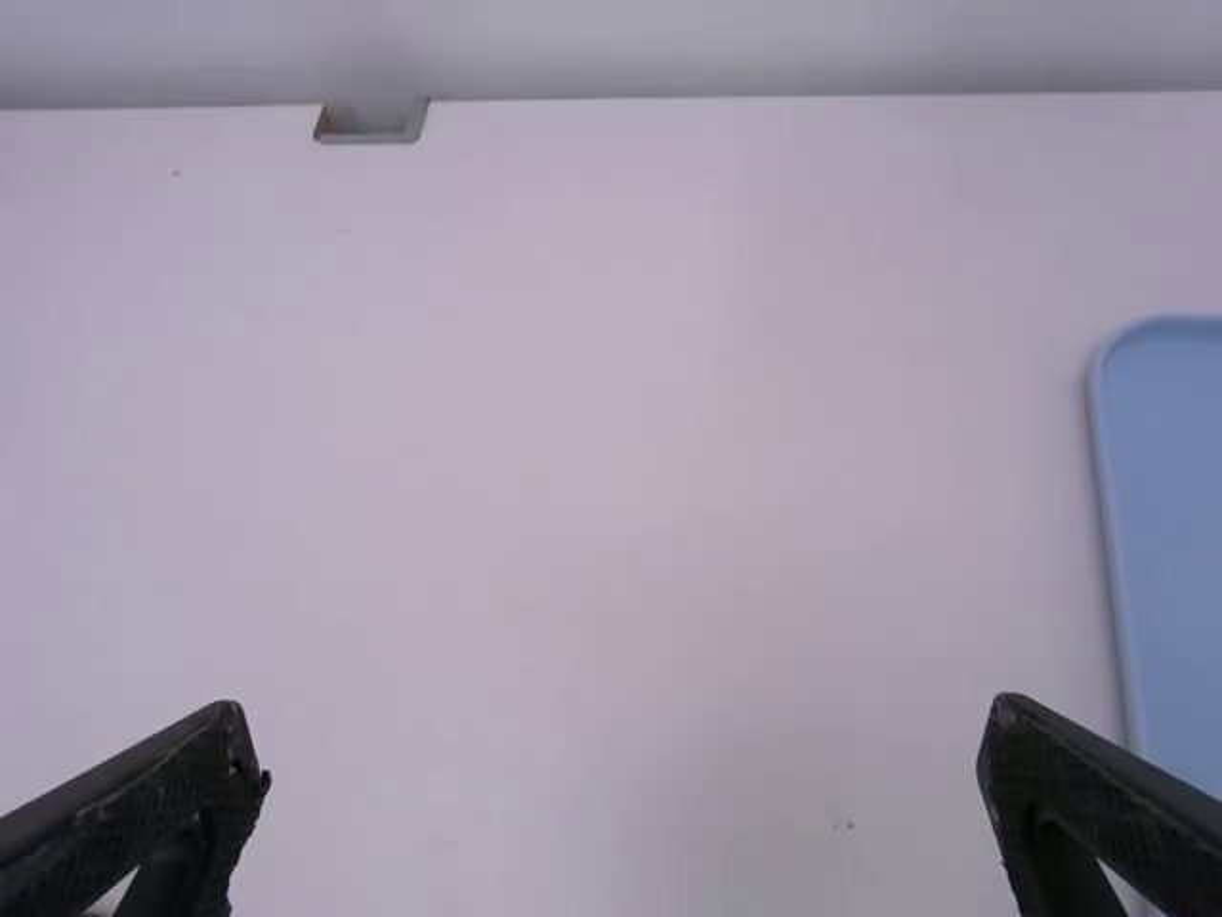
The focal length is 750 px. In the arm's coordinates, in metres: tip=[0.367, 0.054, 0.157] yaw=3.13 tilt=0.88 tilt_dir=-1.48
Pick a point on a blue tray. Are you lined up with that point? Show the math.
Blue tray: pixel (1156, 381)
Where the gripper would land if lowered straight down: (686, 782)
Error right in the picture: about 0.199 m
Error up in the picture: about 0.149 m
Picture right, in the arm's axes = (cos(yaw), sin(yaw)) = (cos(3.13), sin(3.13)) = (-1.000, 0.012)
Picture up, in the arm's axes = (-sin(yaw), cos(yaw)) = (-0.012, -1.000)
Move = error right * picture right + error up * picture up = 0.199 * (-1.000, 0.012) + 0.149 * (-0.012, -1.000) = (-0.201, -0.147) m
New position = tip + move = (0.367, 0.054) + (-0.201, -0.147) = (0.166, -0.093) m
Length of the move = sqrt((-0.201)^2 + (-0.147)^2) = 0.249 m
Lined up (within 0.02 m)? 0.249 >= 0.02, so no
